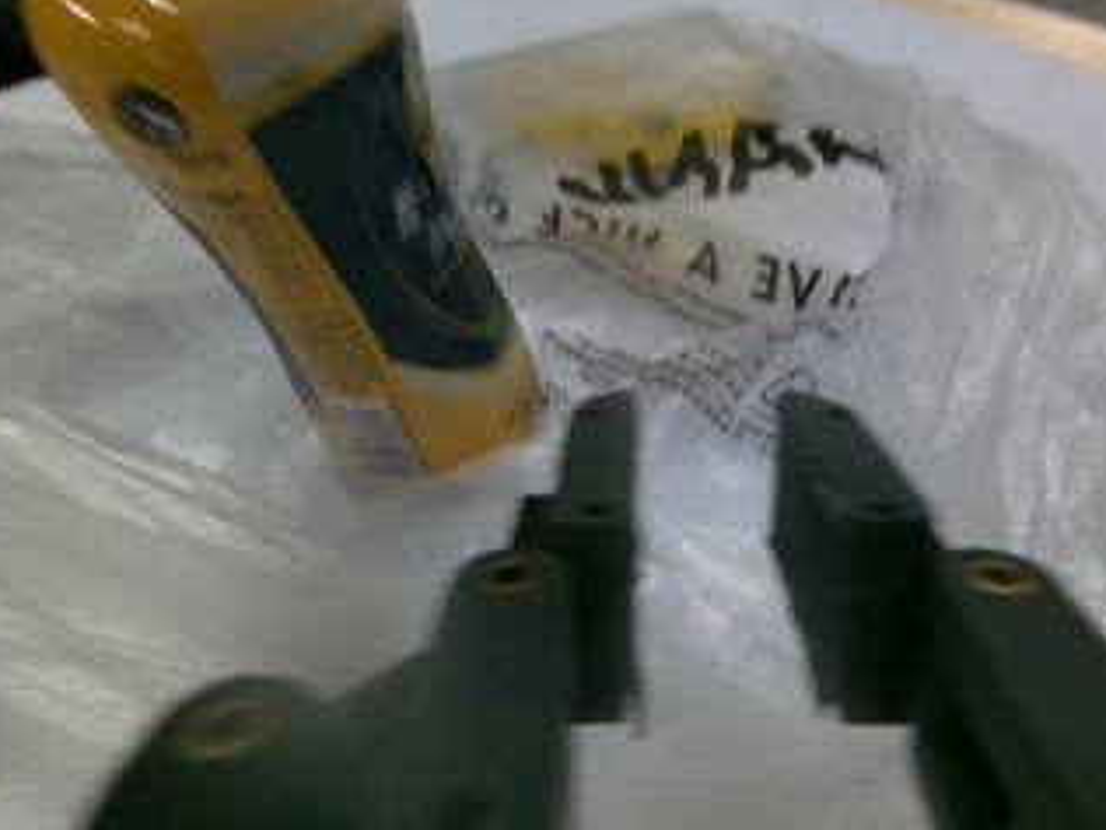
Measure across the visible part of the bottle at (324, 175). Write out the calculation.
Actual span ≈ 5.1 cm
Endpoints: (214, 259), (426, 99)
Span in pixels = √((426 - 214)² + (259 - 99)²) = 266 px
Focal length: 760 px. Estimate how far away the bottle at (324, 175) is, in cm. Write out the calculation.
Depth = focal length · actual span / span in pixels = 760 · 5.1 / 266 = 14.6 cm
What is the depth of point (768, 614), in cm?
16.8
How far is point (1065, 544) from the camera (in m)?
0.16
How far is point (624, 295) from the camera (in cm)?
23.1
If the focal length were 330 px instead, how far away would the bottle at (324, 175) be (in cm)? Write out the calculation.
Depth = focal length · actual span / span in pixels = 330 · 5.1 / 266 = 6.3 cm
